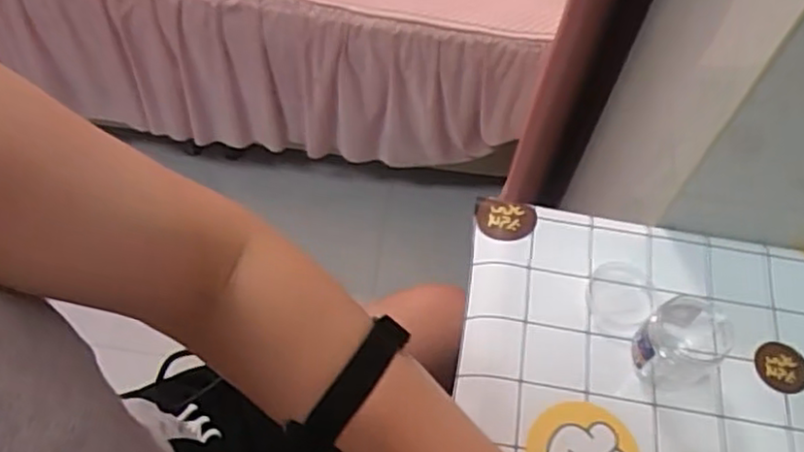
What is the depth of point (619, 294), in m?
0.532
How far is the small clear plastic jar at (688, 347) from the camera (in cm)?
49.3
